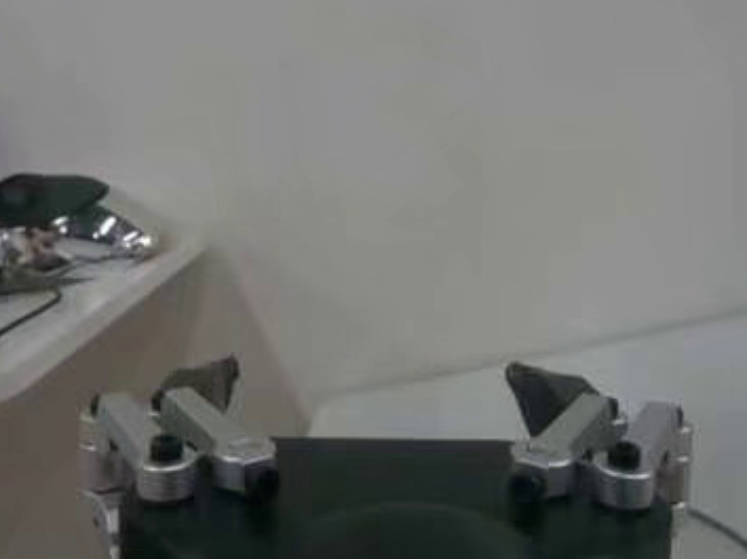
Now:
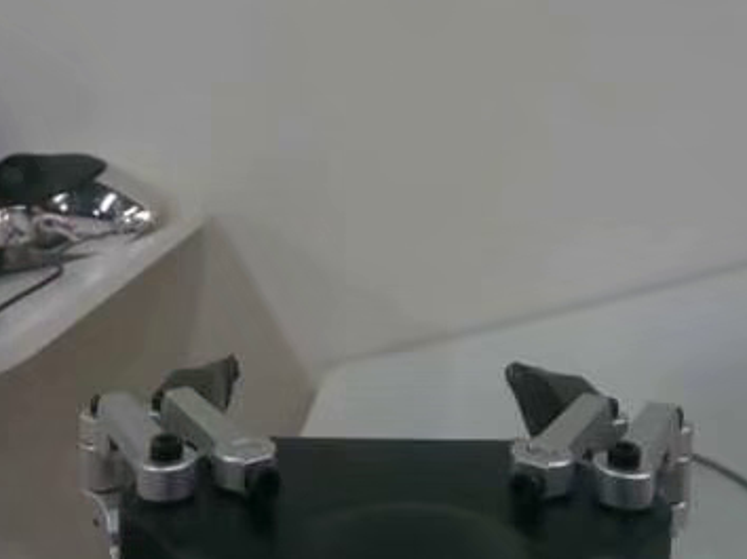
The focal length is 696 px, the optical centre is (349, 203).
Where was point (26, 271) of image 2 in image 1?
[24, 293]
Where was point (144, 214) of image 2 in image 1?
[144, 239]
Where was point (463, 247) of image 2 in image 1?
[462, 283]
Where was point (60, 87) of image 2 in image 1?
[64, 108]
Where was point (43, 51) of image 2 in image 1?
[49, 72]
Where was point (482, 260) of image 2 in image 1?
[480, 296]
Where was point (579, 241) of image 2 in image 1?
[578, 281]
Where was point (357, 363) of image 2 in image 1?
[352, 396]
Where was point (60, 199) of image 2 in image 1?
[60, 221]
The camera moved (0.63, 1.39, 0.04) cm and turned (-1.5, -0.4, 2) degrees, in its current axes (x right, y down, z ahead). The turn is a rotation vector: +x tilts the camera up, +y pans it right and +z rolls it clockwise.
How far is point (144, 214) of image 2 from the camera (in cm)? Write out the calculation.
Same point in image 1: (144, 239)
Lens distortion: small
Corrected for the turn = (144, 239) rotated by (1.5, 0.4, -2) degrees = (151, 228)
Shift in y = 228 - 214 = 14 px
Pixels from centre = 228 - 203 = 25 px
Depth = (focal length * move down - pixels from centre * move ahead) / shift = (696 * 1.39 - 25 * 0.04) / 14 = (967.44 - 1) / 14 = 966.44 / 14 = 69.0 cm
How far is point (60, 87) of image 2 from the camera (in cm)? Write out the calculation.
Same point in image 1: (64, 108)
Lens distortion: small
Corrected for the turn = (64, 108) rotated by (1.5, 0.4, -2) degrees = (65, 100)
Shift in y = 100 - 87 = 13 px
Pixels from centre = 100 - 203 = -103 px
Depth = (focal length * move down - pixels from centre * move ahead) / shift = (696 * 1.39 - (-103) * 0.04) / 13 = (967.44 - (-4.12)) / 13 = 971.56 / 13 = 74.7 cm
